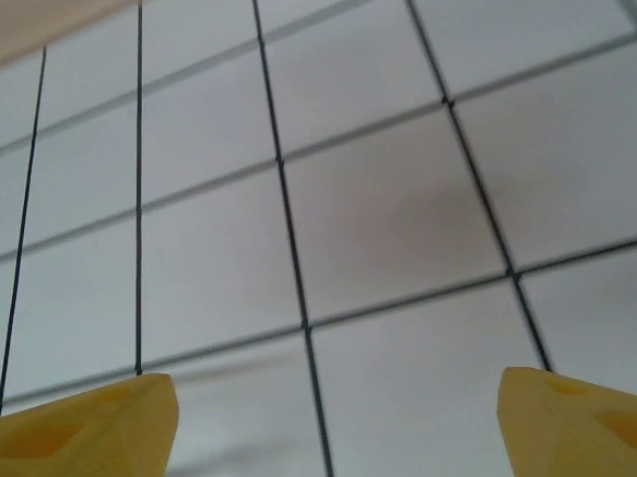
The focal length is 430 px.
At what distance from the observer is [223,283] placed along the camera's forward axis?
23.9 centimetres

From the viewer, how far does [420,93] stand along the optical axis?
0.238 meters

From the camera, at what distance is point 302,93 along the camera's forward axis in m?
0.266

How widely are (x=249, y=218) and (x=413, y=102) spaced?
113 mm

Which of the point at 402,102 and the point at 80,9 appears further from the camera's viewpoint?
the point at 80,9

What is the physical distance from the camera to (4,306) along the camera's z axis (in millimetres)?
289

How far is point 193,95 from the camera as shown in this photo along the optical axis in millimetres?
298

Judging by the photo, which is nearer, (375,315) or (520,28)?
(375,315)

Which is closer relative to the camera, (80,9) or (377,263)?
(377,263)

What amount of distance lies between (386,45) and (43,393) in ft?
0.950

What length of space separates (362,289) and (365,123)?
0.314ft

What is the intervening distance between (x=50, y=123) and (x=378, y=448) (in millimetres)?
337

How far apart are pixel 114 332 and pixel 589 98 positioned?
0.931 feet

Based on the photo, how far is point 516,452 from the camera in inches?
3.43

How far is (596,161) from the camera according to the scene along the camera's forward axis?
19.5cm

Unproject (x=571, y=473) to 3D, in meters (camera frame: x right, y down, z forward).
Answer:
(0.039, 0.036, 0.066)

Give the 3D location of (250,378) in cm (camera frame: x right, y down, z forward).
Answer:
(-3.4, 6.9, 21.5)

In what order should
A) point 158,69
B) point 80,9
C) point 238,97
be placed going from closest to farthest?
point 238,97 → point 158,69 → point 80,9

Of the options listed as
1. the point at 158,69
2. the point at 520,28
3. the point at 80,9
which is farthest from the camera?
the point at 80,9

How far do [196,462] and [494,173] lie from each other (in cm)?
20.3

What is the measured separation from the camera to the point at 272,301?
0.226 m

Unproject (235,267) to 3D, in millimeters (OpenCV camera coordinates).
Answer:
(-46, 16, 240)

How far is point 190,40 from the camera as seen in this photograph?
1.046ft
